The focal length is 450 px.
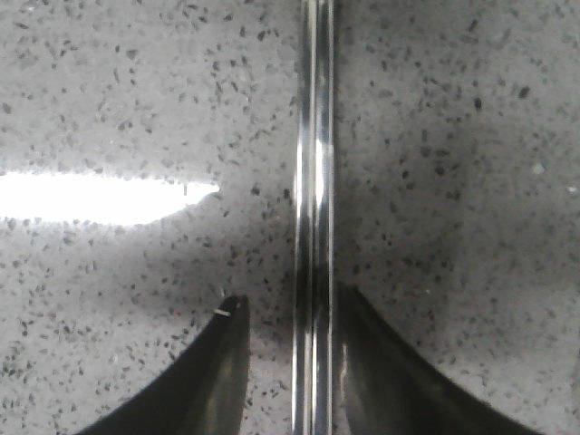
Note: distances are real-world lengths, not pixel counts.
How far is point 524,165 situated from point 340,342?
75mm

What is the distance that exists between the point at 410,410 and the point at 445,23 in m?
0.10

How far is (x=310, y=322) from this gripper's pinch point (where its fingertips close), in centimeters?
2.1

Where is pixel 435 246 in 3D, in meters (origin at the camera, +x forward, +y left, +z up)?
(0.134, -0.045, -0.012)

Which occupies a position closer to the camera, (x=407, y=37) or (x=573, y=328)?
(x=407, y=37)

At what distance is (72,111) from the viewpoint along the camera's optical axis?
120 mm

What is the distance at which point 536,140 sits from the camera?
12.9 centimetres

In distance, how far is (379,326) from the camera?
0.09 metres

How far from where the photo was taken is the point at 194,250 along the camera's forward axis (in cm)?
13.1

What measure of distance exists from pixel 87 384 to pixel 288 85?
0.354 ft

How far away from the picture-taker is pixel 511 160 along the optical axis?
5.12 inches

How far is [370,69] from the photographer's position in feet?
0.40

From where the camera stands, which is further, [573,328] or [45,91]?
[573,328]

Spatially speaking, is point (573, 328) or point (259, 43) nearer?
point (259, 43)

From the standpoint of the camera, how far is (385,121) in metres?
0.12

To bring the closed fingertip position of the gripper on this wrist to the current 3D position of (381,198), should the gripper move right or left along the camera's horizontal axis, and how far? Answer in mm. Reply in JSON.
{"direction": "right", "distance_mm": 25}

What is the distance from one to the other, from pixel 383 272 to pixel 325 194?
30mm

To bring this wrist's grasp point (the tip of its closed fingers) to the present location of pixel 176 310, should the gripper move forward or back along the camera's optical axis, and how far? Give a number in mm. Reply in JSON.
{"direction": "forward", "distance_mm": 18}

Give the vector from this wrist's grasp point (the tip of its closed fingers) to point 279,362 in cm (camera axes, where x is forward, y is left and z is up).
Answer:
(2.4, 0.5, -1.7)

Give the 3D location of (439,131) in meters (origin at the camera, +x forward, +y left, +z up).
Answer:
(0.127, -0.043, 0.021)

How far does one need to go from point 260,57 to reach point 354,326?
7.3 cm

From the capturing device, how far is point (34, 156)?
0.12 meters

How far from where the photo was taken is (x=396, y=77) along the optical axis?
0.12 metres

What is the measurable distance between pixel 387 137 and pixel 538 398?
0.335 feet

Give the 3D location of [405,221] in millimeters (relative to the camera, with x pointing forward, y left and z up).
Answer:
(132, -35, -4)
